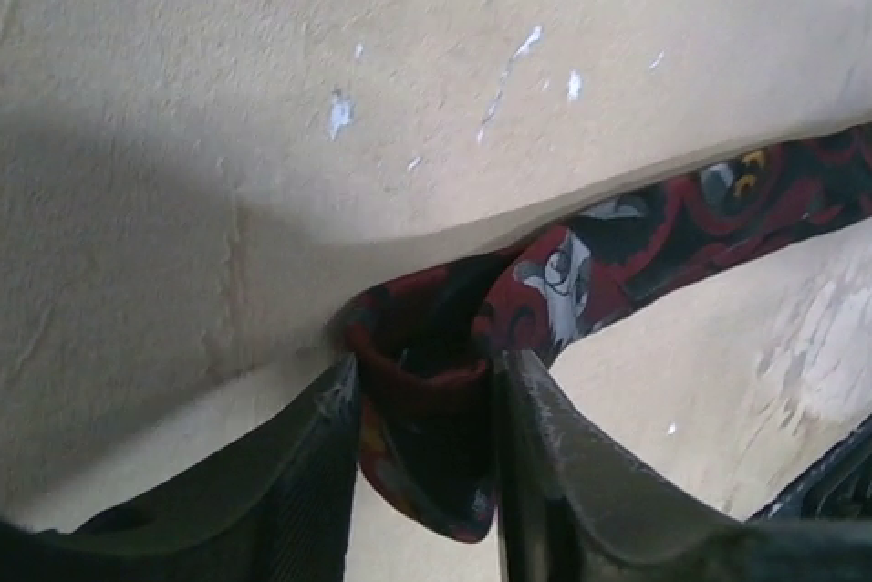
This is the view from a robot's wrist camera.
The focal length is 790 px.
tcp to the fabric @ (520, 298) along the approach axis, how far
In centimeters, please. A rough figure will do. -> Around 3 centimeters forward.
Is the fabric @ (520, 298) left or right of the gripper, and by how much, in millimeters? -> It comes to 17 millimeters to the right.
